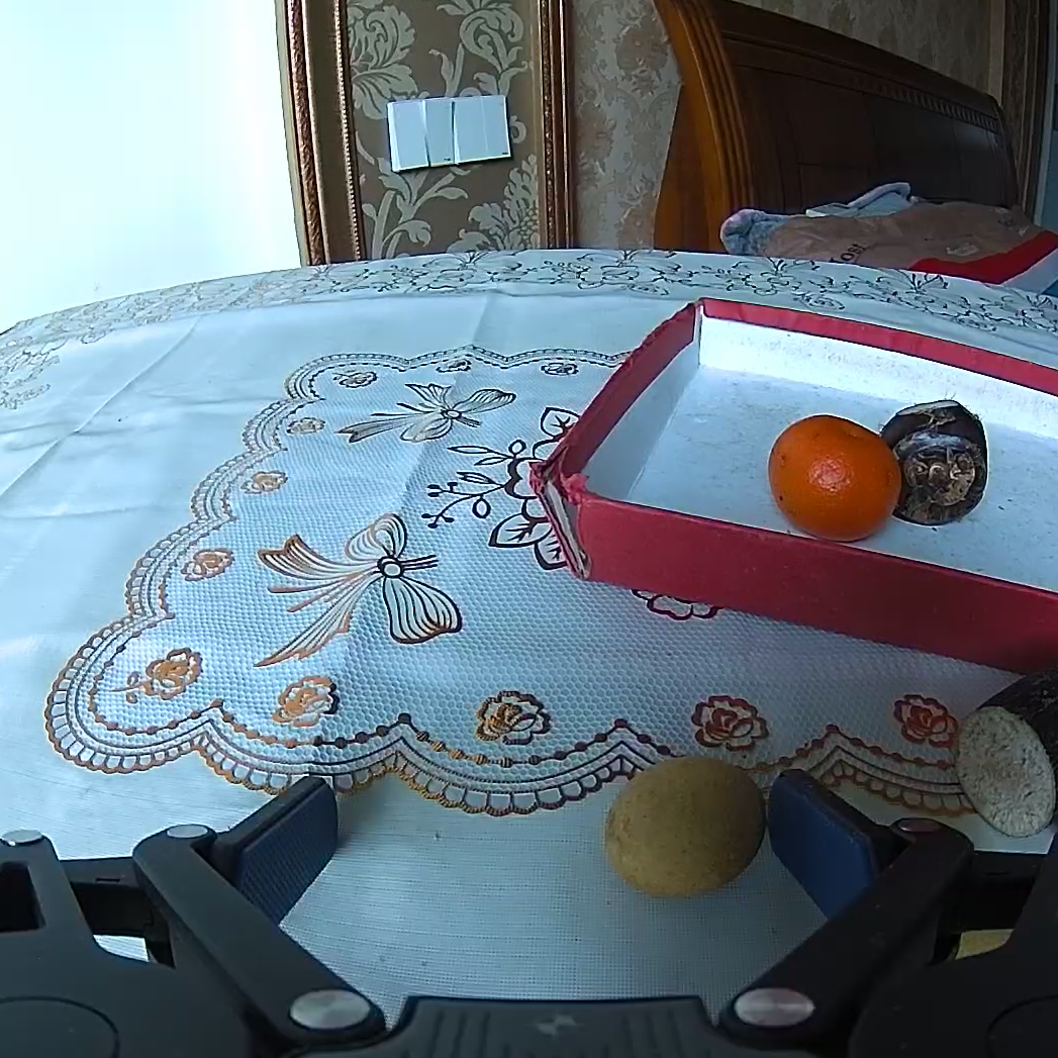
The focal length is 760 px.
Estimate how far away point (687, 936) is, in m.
0.136
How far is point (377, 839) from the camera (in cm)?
15.5
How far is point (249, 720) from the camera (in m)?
0.181
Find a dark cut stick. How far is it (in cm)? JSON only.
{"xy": [1047, 729], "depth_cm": 13.3}
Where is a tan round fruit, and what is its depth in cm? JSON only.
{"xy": [688, 825], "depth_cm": 13.4}
